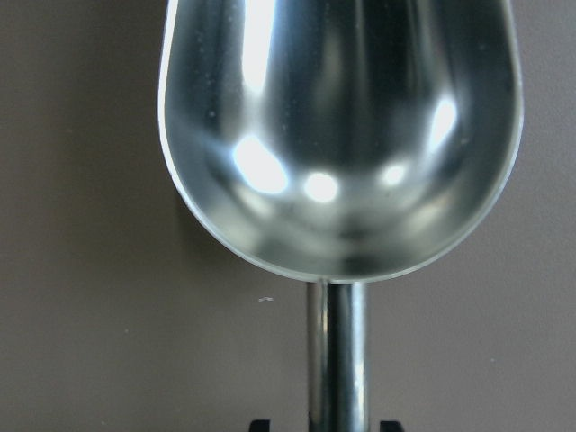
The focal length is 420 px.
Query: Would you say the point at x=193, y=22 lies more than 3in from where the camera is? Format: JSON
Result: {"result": true}
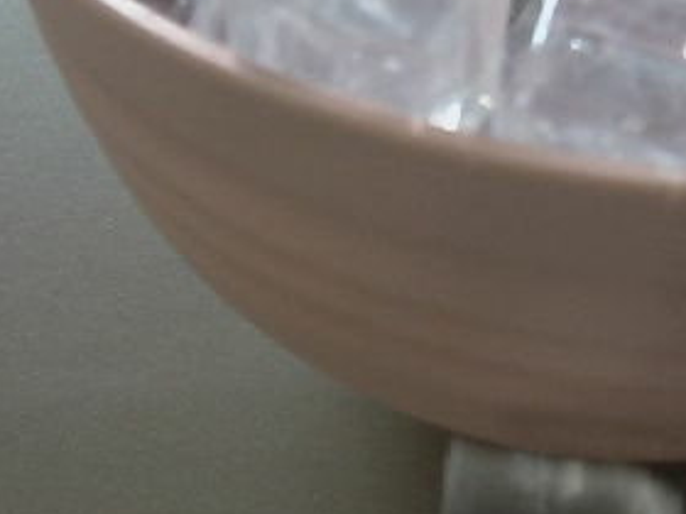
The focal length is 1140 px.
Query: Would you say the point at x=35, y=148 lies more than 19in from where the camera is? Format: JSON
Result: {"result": false}
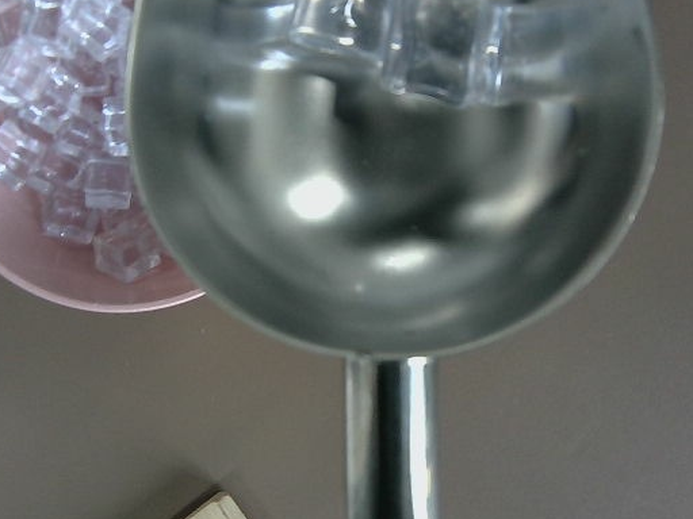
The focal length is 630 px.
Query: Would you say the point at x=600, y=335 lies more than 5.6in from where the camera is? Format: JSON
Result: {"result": true}
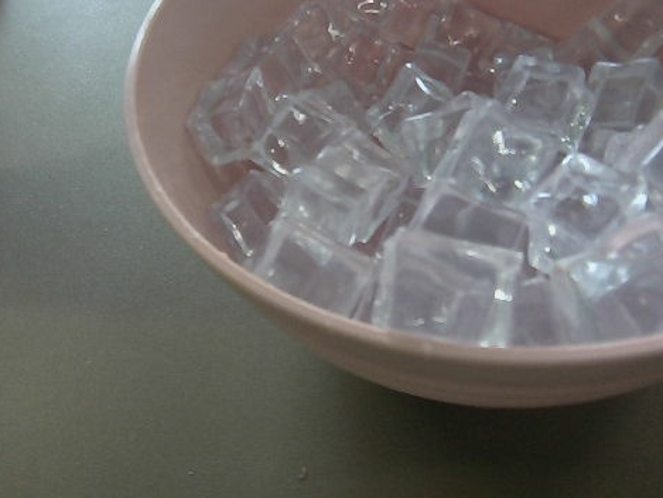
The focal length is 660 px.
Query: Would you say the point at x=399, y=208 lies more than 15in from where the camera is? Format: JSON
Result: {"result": false}
